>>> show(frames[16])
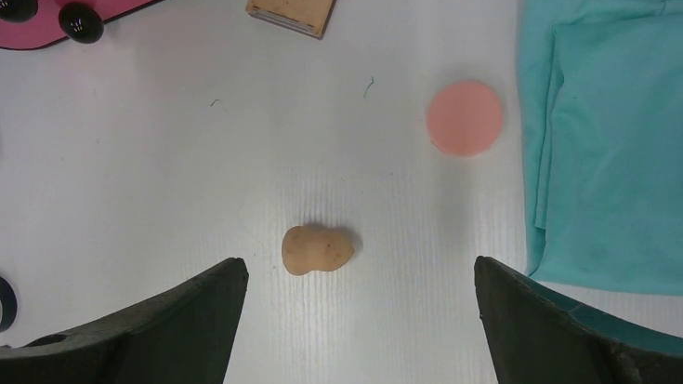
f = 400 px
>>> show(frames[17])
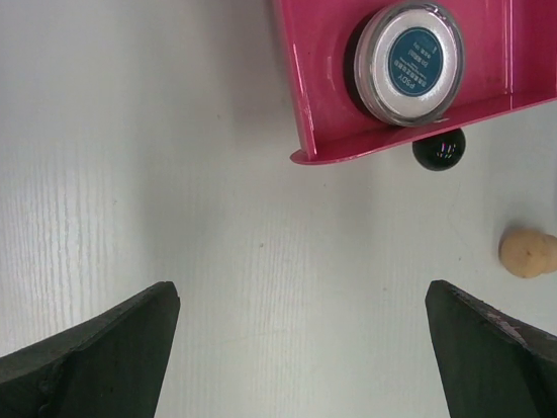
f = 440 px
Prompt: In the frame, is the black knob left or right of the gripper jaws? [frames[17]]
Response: right

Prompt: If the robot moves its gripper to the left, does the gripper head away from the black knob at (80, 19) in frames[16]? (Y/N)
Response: N

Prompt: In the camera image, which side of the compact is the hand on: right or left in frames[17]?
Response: left

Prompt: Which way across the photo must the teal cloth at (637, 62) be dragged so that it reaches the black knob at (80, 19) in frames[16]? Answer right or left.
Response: left

